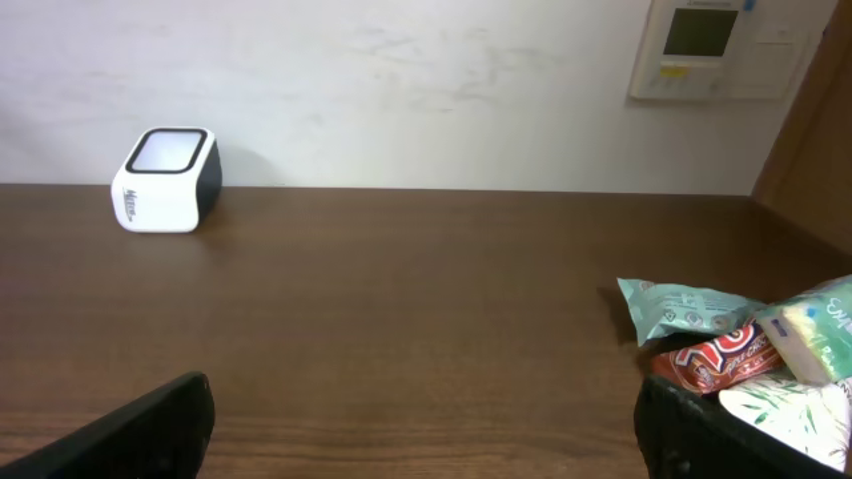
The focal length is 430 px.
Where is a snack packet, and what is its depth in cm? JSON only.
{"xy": [708, 366], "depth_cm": 28.9}
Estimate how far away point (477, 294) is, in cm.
41.6
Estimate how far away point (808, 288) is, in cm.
45.3
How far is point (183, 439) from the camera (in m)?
0.08
